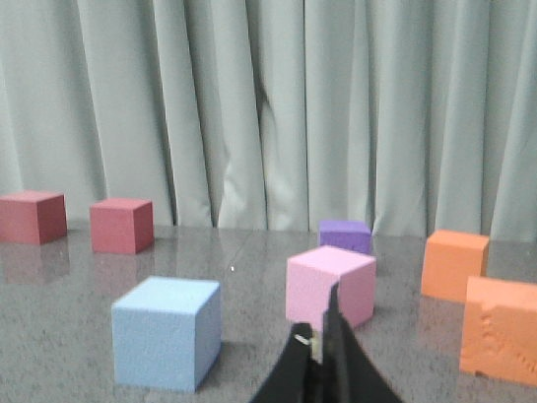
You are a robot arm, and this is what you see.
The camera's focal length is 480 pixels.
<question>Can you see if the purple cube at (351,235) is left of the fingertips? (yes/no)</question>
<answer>no</answer>
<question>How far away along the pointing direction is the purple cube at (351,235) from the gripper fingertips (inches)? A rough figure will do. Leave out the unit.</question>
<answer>17</answer>
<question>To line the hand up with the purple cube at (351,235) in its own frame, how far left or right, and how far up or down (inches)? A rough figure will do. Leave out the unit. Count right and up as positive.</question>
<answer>2, -5</answer>
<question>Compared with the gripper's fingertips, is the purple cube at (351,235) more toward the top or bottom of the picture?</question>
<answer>top</answer>
